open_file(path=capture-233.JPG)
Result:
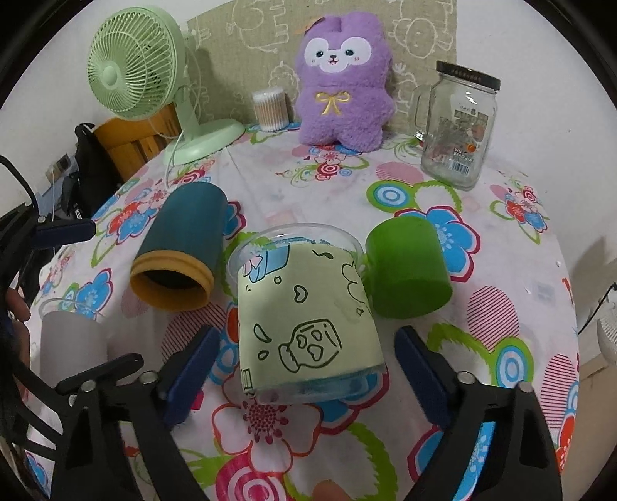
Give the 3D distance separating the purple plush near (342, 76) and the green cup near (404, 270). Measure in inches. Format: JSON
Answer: {"answer_in": 10.0}
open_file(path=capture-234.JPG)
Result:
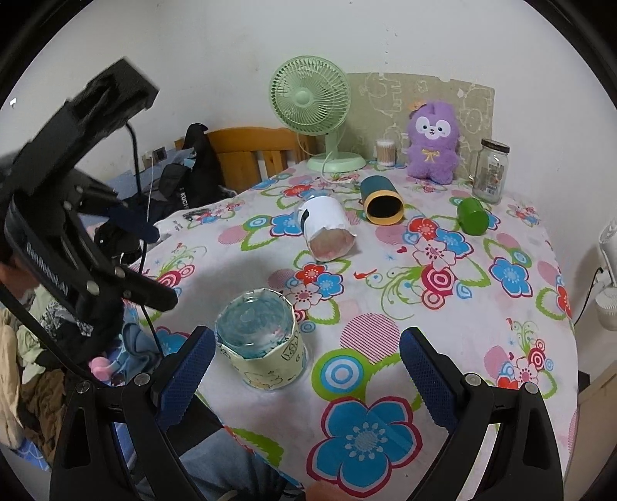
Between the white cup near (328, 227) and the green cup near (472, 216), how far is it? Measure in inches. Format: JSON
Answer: {"answer_in": 9.8}
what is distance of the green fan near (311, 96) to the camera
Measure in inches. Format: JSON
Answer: {"answer_in": 17.8}
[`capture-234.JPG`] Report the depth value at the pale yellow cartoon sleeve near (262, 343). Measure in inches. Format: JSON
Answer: {"answer_in": 6.1}
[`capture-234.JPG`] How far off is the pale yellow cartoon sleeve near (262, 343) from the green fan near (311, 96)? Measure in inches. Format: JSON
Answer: {"answer_in": 21.0}
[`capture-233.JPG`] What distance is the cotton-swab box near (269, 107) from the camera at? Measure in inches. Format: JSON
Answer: {"answer_in": 13.4}
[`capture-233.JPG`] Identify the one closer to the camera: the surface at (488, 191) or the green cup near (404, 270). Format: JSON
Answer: {"answer": "green cup near (404, 270)"}
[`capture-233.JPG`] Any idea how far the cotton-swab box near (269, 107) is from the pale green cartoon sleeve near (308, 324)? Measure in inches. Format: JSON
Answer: {"answer_in": 15.4}
